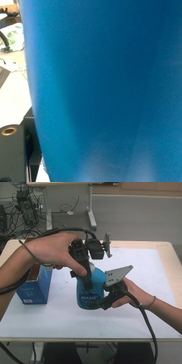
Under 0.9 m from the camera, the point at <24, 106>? no
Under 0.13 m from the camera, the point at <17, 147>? yes
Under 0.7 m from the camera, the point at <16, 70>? no
